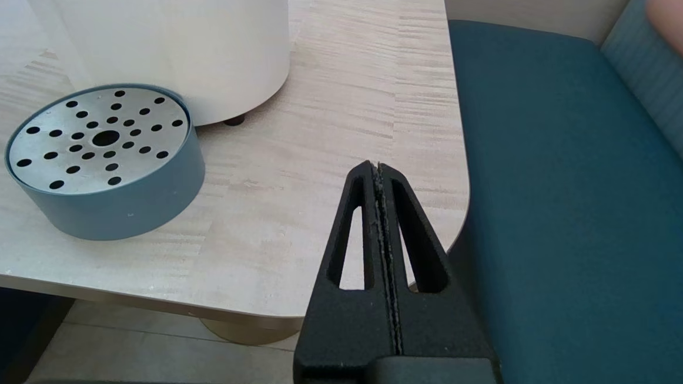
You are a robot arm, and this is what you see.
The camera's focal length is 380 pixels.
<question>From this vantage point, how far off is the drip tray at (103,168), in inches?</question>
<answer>9.9 inches</answer>
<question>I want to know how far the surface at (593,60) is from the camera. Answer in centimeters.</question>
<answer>106.7 centimeters</answer>
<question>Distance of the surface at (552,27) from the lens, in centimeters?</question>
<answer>124.2 centimeters</answer>
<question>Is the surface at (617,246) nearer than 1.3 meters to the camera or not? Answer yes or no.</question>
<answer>yes</answer>
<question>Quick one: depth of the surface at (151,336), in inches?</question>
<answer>38.7 inches</answer>
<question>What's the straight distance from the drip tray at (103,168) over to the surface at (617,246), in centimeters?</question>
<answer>74.8 centimeters</answer>
